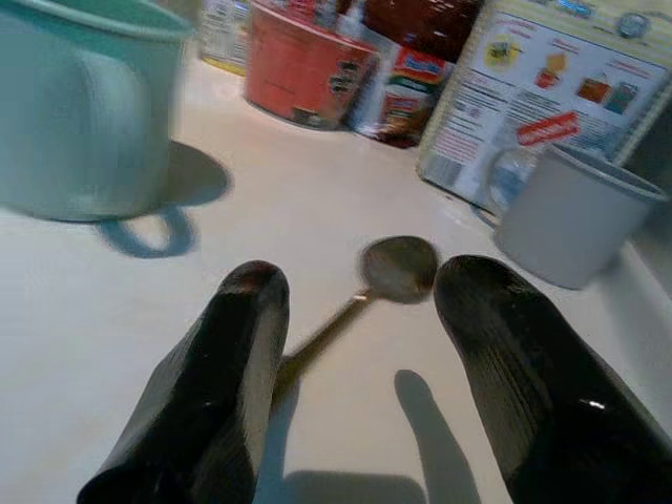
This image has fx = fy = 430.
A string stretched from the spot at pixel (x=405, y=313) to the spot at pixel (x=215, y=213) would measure 11 cm.
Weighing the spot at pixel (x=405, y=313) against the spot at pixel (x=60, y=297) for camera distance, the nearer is the spot at pixel (x=60, y=297).
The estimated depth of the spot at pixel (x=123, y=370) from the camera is 13 cm.
